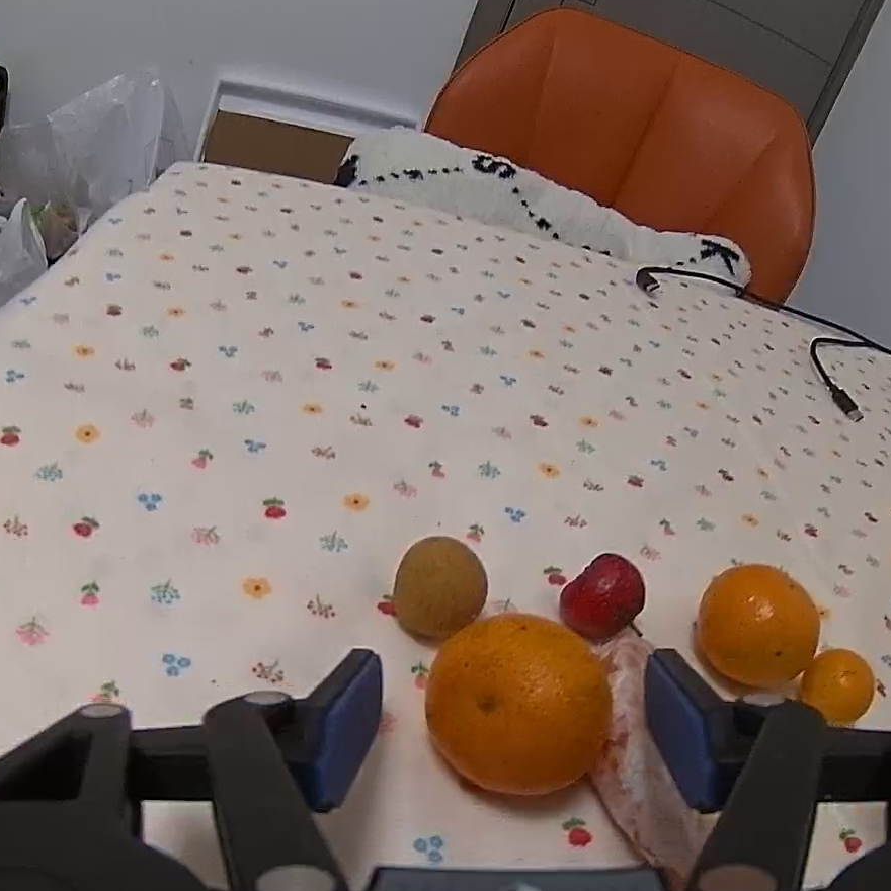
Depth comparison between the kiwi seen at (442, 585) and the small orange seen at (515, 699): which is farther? kiwi
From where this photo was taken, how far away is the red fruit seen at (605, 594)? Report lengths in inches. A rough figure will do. 8
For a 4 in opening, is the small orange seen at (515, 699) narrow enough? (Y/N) Y
